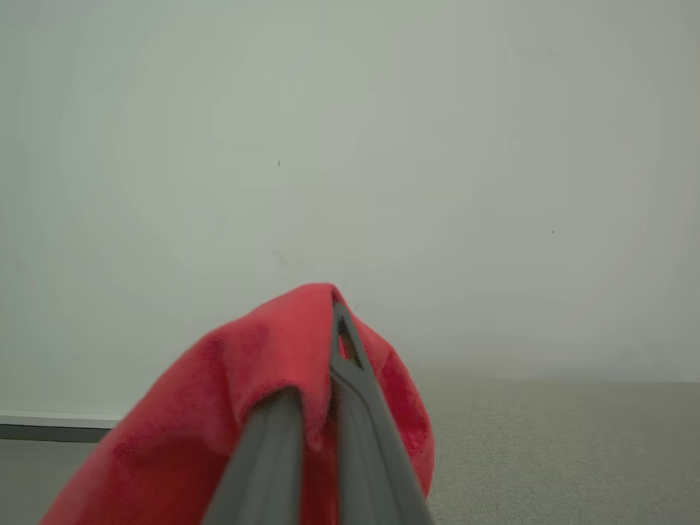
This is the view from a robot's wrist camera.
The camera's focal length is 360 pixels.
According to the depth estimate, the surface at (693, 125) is 0.707 meters from the camera.
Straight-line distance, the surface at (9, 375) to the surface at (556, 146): 1.105 meters.
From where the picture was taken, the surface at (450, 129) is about 0.629 meters away.
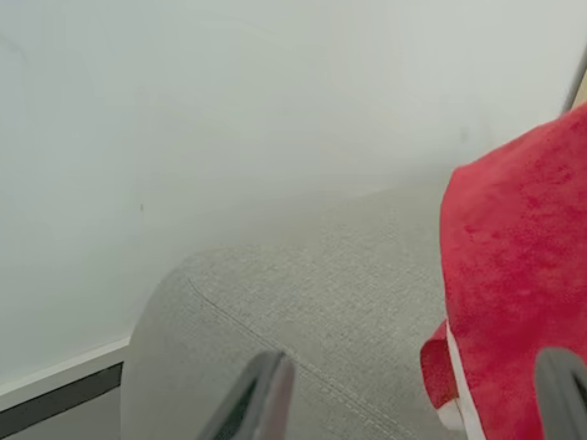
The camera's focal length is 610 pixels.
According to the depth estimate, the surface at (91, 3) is 0.640 meters from the camera.
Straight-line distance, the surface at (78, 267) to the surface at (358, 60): 0.495 meters.
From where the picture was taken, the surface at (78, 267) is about 0.739 meters away.
